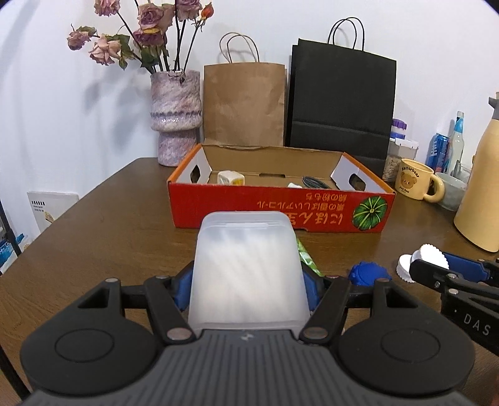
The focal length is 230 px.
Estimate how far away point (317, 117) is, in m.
0.486
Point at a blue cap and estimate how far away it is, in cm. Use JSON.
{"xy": [369, 275], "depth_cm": 22.6}
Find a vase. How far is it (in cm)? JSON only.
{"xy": [175, 115], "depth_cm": 49.0}
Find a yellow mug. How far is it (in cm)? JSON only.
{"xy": [414, 183], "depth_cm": 45.0}
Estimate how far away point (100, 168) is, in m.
0.701
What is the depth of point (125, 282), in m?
0.225
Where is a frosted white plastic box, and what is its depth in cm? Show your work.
Location: (246, 268)
Opposite edges: (193, 273), (303, 274)
Apparent span = sqrt((303 - 193)**2 + (274 - 273)**2) = 110 px
True span ~ 5.7 cm
Depth = focal length * true span / apparent span = 230 * 5.7 / 110 = 11.9 cm
